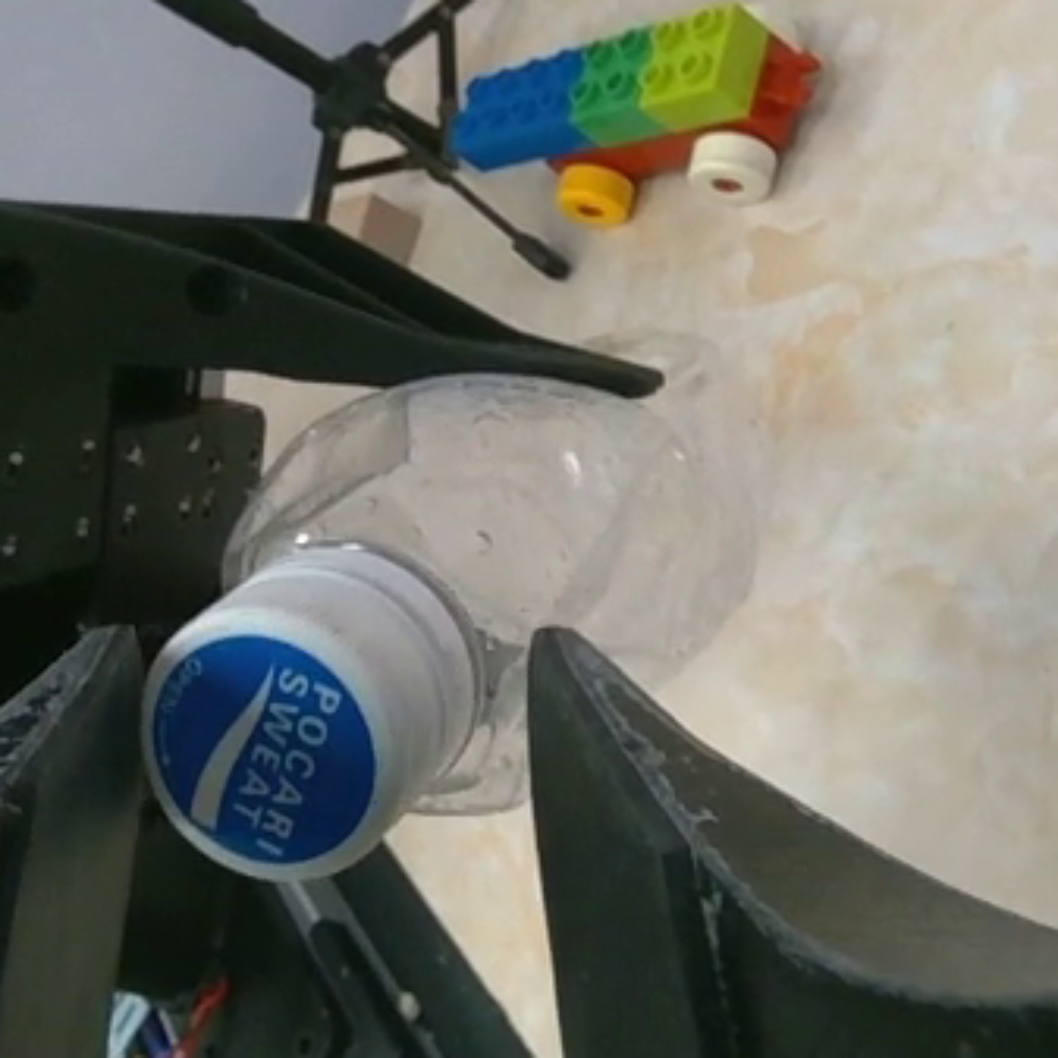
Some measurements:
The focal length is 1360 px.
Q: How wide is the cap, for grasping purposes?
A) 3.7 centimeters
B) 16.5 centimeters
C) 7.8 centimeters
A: A
